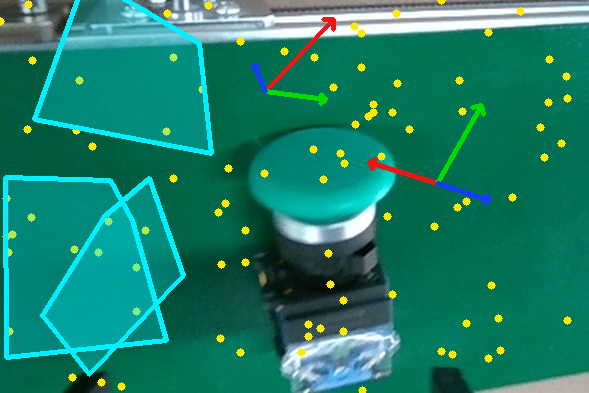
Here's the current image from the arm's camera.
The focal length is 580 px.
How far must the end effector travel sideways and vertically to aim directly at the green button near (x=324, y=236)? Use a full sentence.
The alignment correction needed for the green button near (x=324, y=236) in the end effector's frame is 1.4 cm to the right and 4.3 cm up.
